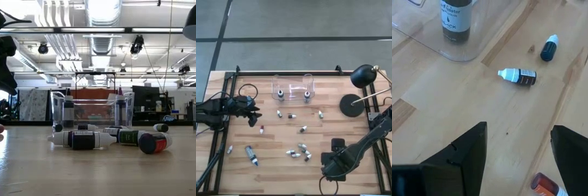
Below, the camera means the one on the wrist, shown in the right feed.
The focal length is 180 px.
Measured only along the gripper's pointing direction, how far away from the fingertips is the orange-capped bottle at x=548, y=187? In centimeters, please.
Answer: 4.1 cm.
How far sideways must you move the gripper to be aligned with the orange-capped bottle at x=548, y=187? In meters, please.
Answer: 0.033 m to the right.
